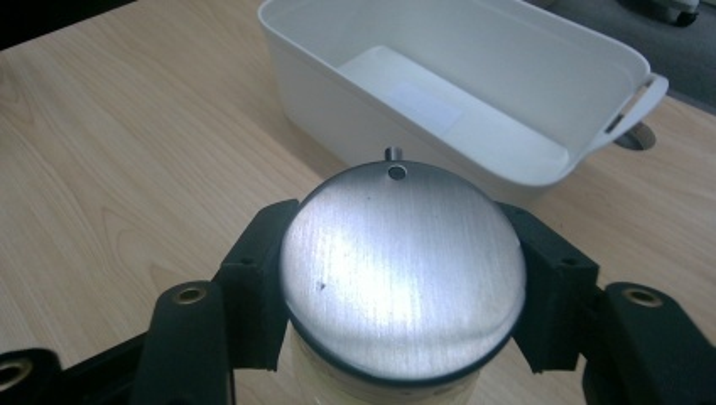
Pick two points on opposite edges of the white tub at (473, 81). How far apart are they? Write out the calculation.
Real size ≈ 23.8 cm
Edge pixels: (268, 43), (626, 128)
Apparent size = sqrt((626 - 268)^2 + (128 - 43)^2) = 368 px
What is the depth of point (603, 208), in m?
0.30
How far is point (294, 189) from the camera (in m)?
0.30
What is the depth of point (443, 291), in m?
0.06
